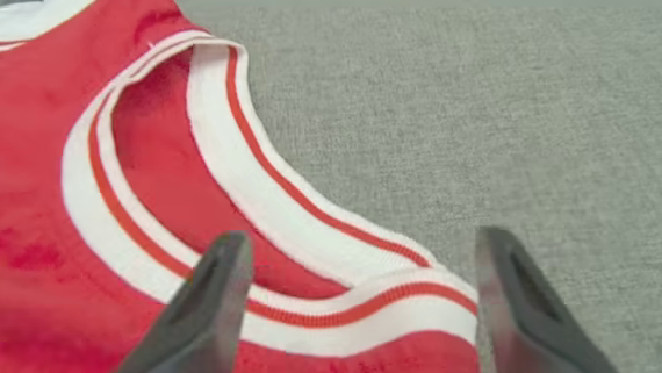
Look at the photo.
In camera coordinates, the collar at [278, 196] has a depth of 16.8cm.
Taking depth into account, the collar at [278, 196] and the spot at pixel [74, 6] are 15.6cm apart.
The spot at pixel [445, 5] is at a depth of 25.5cm.
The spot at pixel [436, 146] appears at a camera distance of 18.5cm.
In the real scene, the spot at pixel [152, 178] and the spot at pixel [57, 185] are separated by 2.7cm, point to point.
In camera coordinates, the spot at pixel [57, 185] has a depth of 16.9cm.
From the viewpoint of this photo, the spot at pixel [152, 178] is 17.3cm away.
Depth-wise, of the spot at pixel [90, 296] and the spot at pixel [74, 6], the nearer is the spot at pixel [90, 296].
